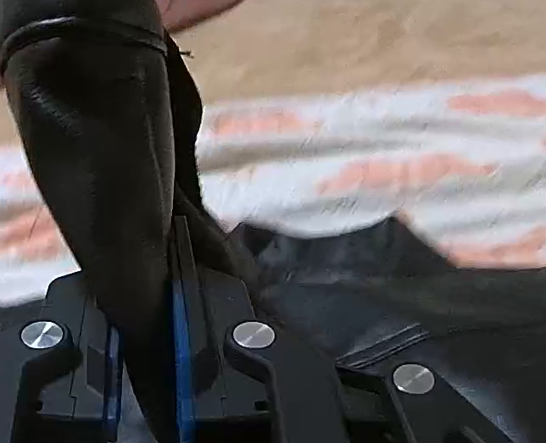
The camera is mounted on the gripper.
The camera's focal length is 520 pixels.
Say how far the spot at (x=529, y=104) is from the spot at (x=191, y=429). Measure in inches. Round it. 22
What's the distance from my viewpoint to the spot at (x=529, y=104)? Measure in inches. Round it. 21
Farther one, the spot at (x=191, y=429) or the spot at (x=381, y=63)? spot at (x=381, y=63)
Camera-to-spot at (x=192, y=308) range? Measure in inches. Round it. 4
